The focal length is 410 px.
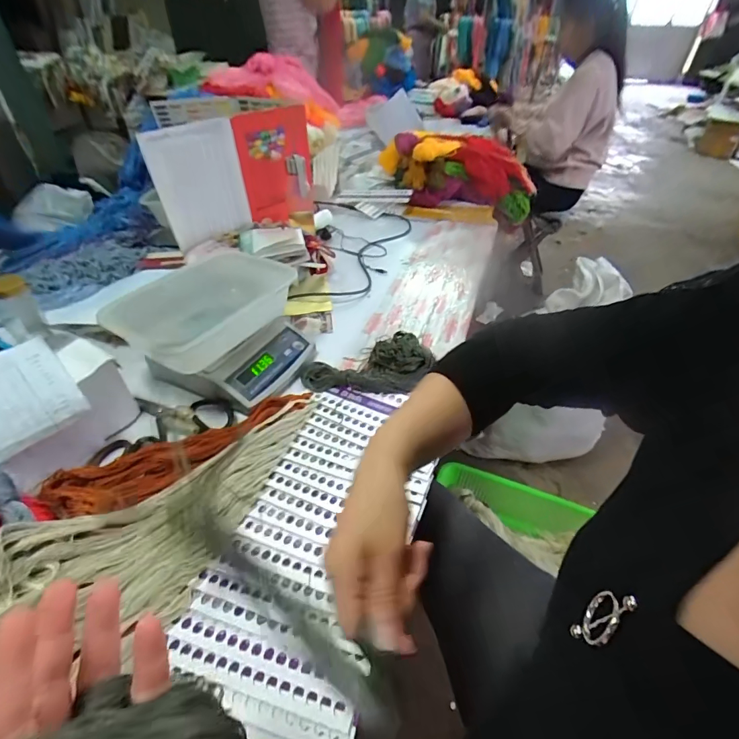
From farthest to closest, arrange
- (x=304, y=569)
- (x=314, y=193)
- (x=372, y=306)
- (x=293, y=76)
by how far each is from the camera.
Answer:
1. (x=293, y=76)
2. (x=314, y=193)
3. (x=372, y=306)
4. (x=304, y=569)

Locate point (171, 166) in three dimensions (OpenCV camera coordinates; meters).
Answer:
(-0.446, -0.457, 0.920)

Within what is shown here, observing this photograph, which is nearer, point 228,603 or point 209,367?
point 228,603

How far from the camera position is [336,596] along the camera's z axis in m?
0.27

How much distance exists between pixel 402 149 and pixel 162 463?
144.7 centimetres

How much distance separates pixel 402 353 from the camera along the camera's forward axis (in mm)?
732

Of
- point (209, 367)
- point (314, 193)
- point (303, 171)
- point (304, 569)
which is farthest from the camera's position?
point (314, 193)

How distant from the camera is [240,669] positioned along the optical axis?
39.1 cm

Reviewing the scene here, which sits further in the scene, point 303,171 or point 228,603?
point 303,171

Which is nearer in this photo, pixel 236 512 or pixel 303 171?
pixel 236 512

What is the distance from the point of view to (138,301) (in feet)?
2.19

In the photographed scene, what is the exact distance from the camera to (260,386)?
2.177ft

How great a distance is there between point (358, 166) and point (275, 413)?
1.36m

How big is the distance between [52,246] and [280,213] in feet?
1.93

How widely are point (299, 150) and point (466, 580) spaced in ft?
5.19

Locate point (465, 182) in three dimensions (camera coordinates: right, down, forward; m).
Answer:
(0.334, -0.649, 1.417)

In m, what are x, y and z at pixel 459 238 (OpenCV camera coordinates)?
(0.263, -0.380, 1.189)

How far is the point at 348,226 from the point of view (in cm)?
126.8

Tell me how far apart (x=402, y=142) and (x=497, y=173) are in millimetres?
380

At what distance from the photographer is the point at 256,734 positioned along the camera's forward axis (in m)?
0.35

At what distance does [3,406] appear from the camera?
1.702 ft

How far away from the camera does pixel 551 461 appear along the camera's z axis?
1355 mm

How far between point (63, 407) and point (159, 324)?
0.669ft
